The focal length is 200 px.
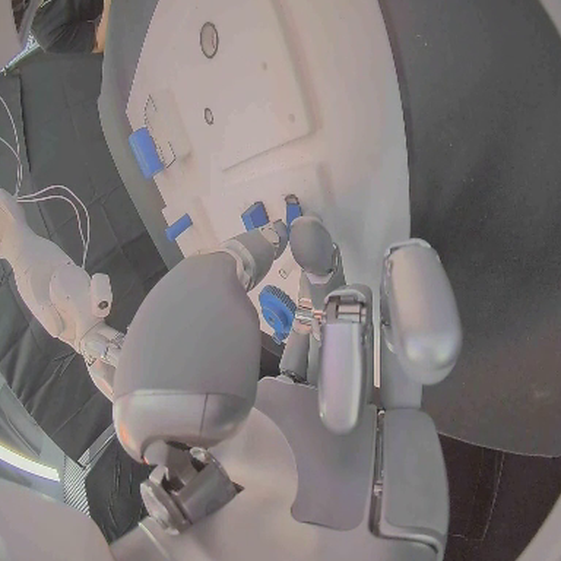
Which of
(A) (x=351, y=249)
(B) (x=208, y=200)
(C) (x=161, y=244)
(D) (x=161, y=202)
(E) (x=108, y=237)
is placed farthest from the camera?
(E) (x=108, y=237)

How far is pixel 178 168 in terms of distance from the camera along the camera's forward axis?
22.2 centimetres

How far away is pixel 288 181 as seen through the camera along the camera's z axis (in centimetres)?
12.8

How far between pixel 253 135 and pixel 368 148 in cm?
7.7

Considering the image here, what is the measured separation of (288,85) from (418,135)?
72mm

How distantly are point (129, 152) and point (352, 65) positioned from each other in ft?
1.596

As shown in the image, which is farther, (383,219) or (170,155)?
(170,155)

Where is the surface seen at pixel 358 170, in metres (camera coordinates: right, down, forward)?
(0.045, -0.050, 0.101)

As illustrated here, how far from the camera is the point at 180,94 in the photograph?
0.142m

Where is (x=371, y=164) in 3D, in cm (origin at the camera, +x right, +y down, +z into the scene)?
(5.1, -5.1, 9.5)

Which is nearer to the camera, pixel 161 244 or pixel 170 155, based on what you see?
pixel 170 155

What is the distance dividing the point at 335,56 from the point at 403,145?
5.0 centimetres

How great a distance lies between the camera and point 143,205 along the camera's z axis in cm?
45.9

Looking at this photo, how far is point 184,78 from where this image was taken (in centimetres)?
12.6

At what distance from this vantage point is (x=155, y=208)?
1.303 ft

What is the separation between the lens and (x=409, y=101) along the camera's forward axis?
0.217 ft

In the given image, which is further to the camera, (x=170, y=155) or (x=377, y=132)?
(x=170, y=155)

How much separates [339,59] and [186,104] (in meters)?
0.148

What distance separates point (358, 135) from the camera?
0.090 meters

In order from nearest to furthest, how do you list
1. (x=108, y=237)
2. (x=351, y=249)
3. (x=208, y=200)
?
(x=351, y=249)
(x=208, y=200)
(x=108, y=237)

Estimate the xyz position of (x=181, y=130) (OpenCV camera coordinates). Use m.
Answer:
(-0.104, -0.127, 0.169)

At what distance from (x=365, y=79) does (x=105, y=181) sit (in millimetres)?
1159

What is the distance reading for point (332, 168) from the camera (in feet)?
0.364
